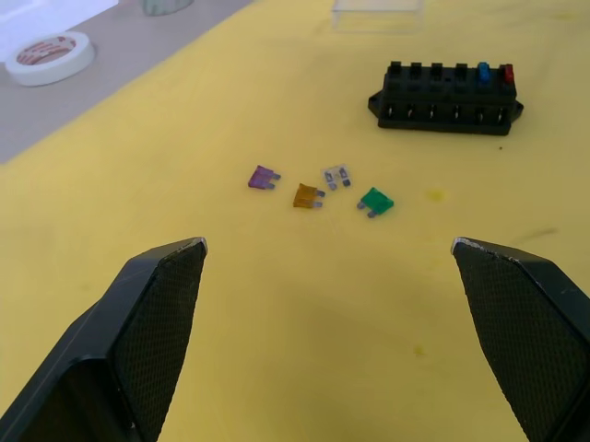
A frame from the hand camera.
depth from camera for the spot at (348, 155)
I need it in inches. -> I'd say 10.4 inches.
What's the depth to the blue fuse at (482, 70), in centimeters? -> 25.1 centimeters, roughly.
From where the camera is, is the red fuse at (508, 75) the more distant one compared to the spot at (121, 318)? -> yes
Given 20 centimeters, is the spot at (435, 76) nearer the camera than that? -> no
